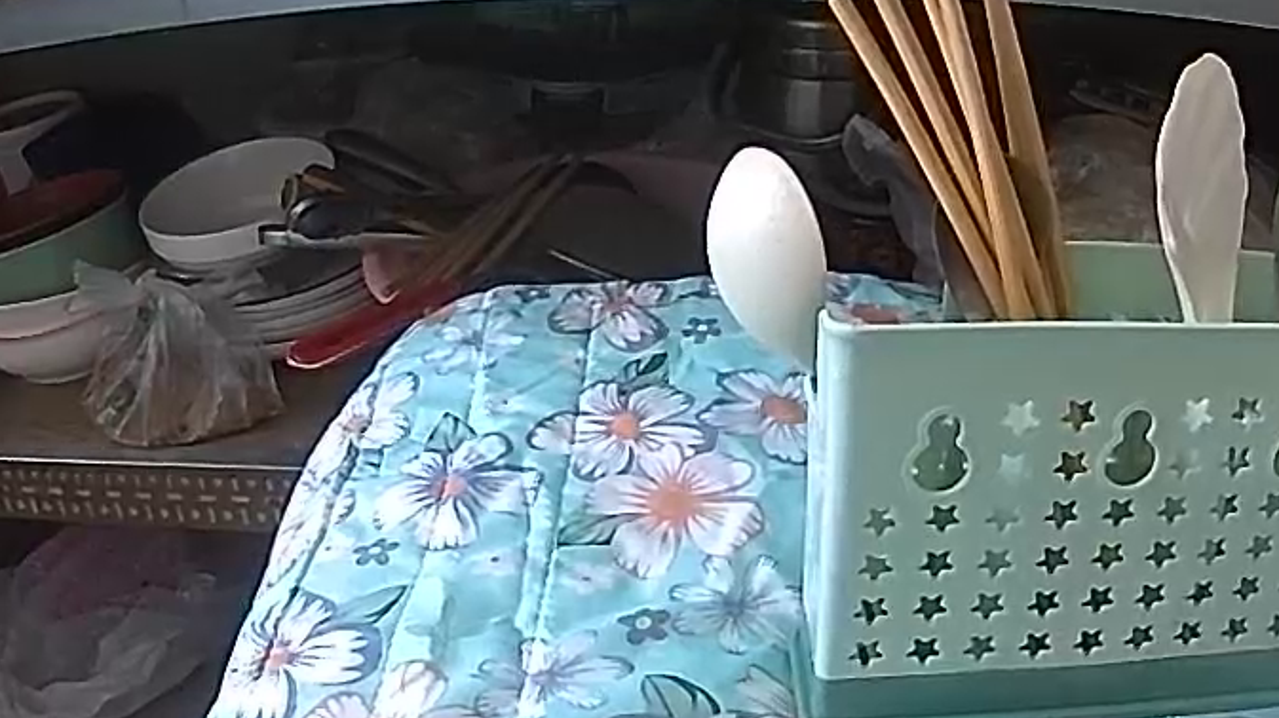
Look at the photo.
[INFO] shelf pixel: (14, 475)
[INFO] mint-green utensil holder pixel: (1084, 527)
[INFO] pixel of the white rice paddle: (1205, 183)
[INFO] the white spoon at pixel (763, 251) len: 5.7 centimeters
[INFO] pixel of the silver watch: Not in frame
